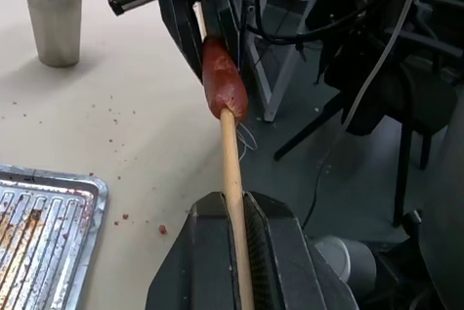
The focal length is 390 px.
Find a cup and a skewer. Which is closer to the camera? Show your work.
Cup: at (56, 16), depth ≈ 40.4 cm
Skewer: at (231, 153), depth ≈ 11.7 cm
Compare the depths: 11.7 < 40.4
Closer to the camera: skewer
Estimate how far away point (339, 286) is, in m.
0.065
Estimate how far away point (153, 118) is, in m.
0.407
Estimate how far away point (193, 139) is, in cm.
39.7
